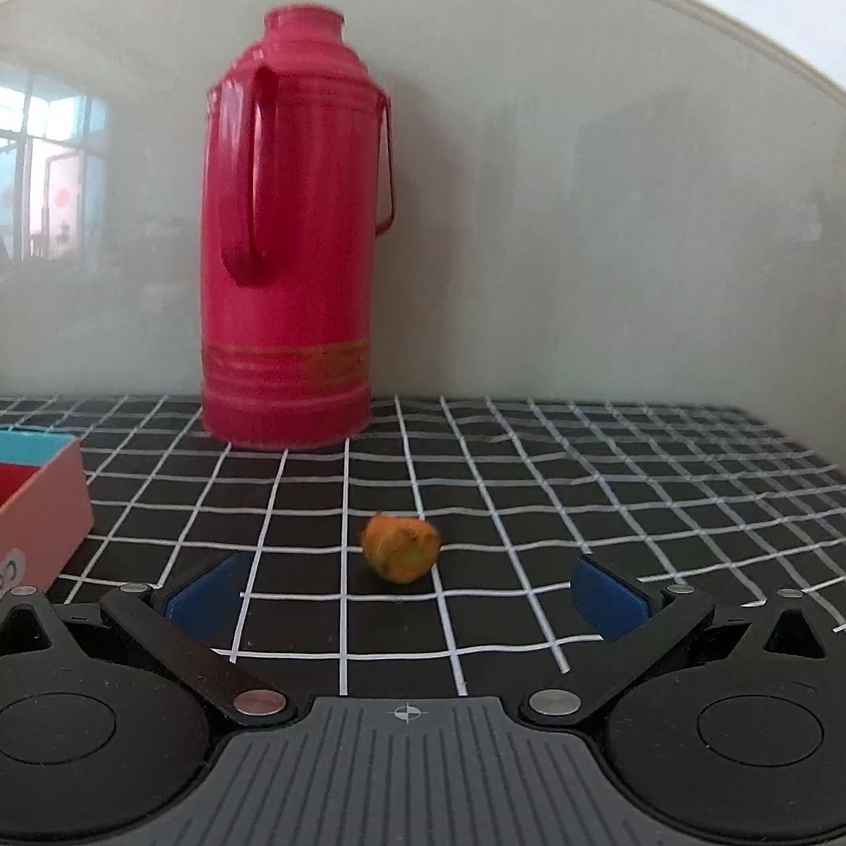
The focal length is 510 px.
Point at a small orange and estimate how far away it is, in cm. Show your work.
Pixel: (399, 547)
Opposite edges: (361, 543), (438, 556)
Apparent size = √((438 - 361)² + (556 - 543)²) = 78 px
Real size ≈ 3.7 cm
Distance from the camera = focal length · real size / apparent size = 510 · 3.7 / 78 = 24.2 cm
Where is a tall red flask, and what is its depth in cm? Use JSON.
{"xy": [294, 118], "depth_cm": 28.3}
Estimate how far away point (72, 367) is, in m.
0.465
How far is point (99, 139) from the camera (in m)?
0.383
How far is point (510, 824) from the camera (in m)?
0.037
